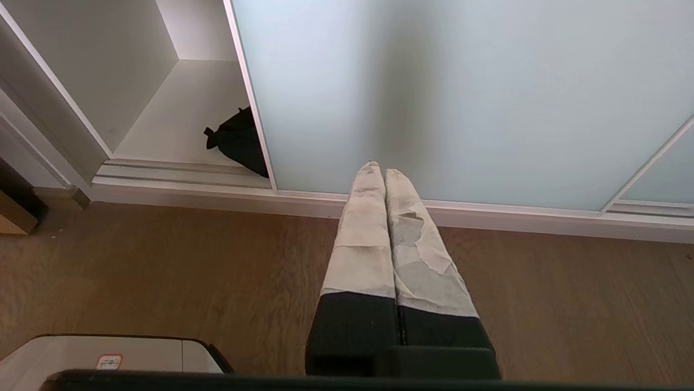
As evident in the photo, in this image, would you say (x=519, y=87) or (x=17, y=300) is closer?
(x=519, y=87)

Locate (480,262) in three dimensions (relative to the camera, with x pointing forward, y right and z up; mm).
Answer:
(879, 330, -165)

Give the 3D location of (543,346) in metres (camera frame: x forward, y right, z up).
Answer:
(0.770, 0.433, -0.333)

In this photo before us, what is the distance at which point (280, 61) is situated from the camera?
0.60m

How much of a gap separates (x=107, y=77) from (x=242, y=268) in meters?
0.62

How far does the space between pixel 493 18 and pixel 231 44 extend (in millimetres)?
934

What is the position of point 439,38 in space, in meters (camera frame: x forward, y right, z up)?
(0.555, 0.144, 0.253)

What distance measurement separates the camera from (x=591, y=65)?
570mm

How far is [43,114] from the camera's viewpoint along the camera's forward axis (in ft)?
2.51

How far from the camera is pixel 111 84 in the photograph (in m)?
0.92

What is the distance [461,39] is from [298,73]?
28.0 cm

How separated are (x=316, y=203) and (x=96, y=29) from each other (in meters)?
0.70

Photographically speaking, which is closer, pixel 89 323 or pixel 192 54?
pixel 89 323

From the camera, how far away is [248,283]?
2.685ft

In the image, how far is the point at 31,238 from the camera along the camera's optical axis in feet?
2.87

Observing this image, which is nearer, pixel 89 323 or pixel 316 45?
pixel 316 45

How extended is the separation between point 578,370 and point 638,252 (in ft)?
1.33

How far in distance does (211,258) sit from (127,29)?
68.9 centimetres

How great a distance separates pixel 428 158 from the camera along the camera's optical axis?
0.76 m

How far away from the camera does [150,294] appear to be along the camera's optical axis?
796mm

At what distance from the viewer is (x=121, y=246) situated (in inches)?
34.12

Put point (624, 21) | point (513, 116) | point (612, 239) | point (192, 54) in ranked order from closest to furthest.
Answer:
point (624, 21) < point (513, 116) < point (612, 239) < point (192, 54)

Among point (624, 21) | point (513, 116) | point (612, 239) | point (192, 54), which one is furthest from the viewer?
point (192, 54)
